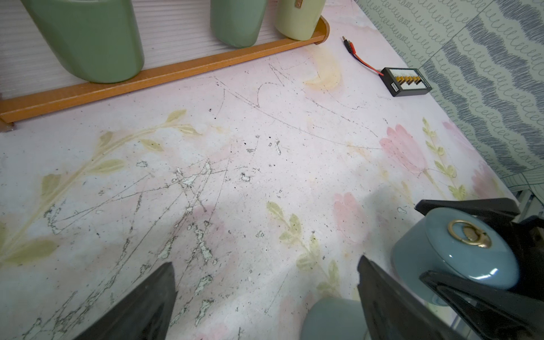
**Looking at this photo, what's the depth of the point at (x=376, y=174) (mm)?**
313

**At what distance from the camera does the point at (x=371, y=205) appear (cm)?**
28.2

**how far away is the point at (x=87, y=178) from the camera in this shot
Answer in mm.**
181

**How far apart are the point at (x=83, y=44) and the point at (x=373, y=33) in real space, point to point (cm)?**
65.2

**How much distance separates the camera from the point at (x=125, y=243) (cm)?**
17.0

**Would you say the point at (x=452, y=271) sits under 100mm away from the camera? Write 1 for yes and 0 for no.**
0

